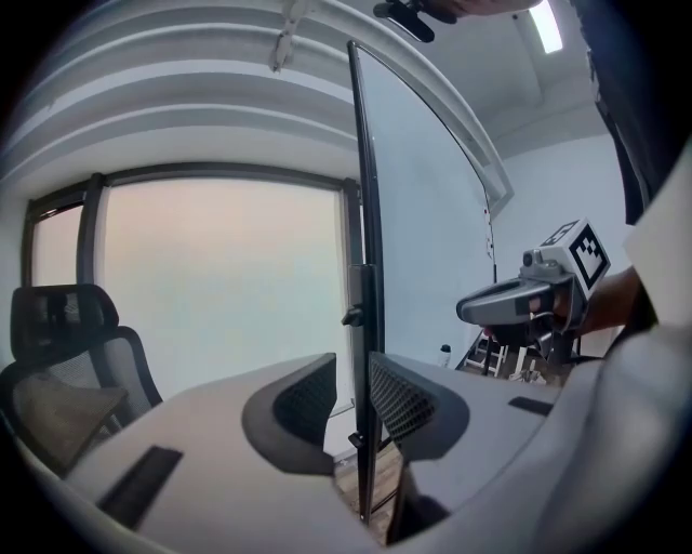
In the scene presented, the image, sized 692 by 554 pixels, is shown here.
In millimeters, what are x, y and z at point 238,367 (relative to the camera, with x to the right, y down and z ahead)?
(-641, 542, 763)

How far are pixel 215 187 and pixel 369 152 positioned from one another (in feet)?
3.216

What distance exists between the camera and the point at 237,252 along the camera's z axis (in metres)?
0.785

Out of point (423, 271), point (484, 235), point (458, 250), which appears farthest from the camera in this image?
point (484, 235)

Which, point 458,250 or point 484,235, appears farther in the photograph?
point 484,235

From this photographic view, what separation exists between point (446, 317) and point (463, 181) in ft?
1.843

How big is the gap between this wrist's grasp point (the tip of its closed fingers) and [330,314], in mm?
994

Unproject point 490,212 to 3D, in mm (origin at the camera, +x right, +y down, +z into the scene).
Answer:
(1884, -821, 1700)

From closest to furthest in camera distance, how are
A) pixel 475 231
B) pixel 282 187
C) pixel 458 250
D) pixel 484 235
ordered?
pixel 458 250
pixel 475 231
pixel 484 235
pixel 282 187

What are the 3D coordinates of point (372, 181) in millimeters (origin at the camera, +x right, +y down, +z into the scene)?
(31, -122, 197)

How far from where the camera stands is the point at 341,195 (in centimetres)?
108.7

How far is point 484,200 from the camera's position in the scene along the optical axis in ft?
2.720

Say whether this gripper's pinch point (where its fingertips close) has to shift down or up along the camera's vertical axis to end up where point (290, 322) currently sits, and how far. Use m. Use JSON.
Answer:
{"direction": "down", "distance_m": 0.243}

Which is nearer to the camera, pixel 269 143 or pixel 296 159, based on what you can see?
pixel 269 143

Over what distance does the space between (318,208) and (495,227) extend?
2214 mm

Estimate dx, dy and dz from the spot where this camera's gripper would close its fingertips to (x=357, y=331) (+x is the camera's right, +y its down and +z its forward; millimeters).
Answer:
(2, 14, 73)

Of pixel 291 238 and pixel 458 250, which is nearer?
pixel 458 250

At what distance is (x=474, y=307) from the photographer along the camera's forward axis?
15.3cm

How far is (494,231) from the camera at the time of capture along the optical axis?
1678mm

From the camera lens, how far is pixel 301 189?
3.162 feet

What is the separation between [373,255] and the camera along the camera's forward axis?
0.193m

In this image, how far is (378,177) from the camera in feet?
0.681

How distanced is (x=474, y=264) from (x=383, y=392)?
25.70 inches

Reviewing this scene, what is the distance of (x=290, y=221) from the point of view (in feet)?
3.074

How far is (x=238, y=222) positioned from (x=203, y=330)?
0.625 m

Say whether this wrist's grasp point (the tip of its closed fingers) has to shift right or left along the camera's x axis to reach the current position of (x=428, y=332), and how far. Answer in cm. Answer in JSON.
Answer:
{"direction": "right", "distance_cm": 14.8}

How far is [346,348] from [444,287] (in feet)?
3.218
